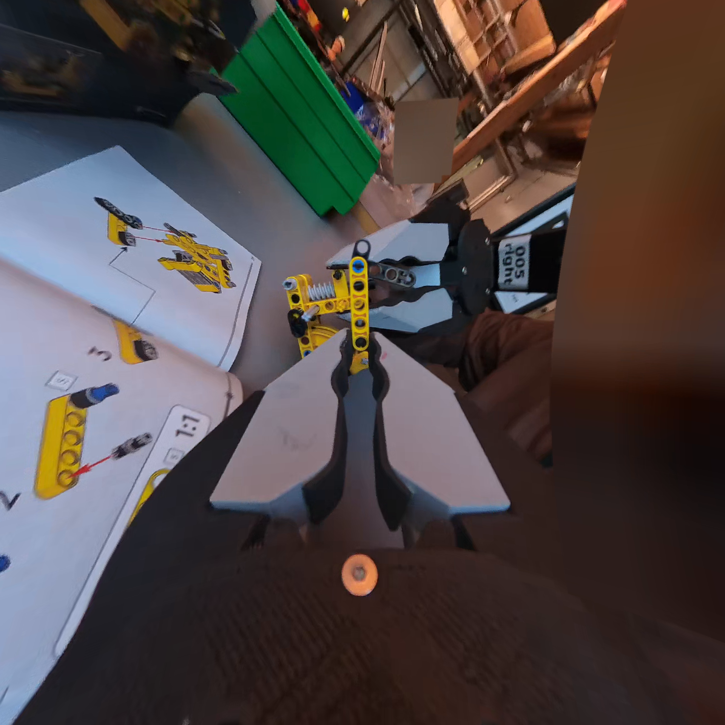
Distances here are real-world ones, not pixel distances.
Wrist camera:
Can you measure the spot at pixel (x=374, y=204) to the spot at pixel (x=154, y=282)? Tell me briefly.

Approximately 64.9 cm.

dist the spot at pixel (x=381, y=700) to the spot at pixel (x=111, y=395)? Tell me briefly.

It comes to 10.0 cm.

How far does the camera sit from the spot at pixel (x=154, y=282)? Tell me briefly.

That's 14.7 cm.

Tell me how far into the scene the spot at pixel (x=8, y=68) sits, measured from the camera. Tell me briefly.

I'd estimate 12.5 cm.

Figure out the depth difference between the spot at pixel (x=177, y=530) and the closer spot at pixel (x=381, y=700)
Tell me briefly.

It's 2.1 cm farther away.

What is the Euclidean distance between the spot at pixel (x=8, y=68) and the spot at pixel (x=177, y=530)? Tell me briefly.

About 20.0 cm.

Give the depth of the spot at pixel (x=111, y=395) relative to the camera. Tell me briefly.

9.2 cm or so.

I'd like the distance from the camera to the spot at pixel (x=374, y=204). Tell me briefly.

Around 69.5 cm.

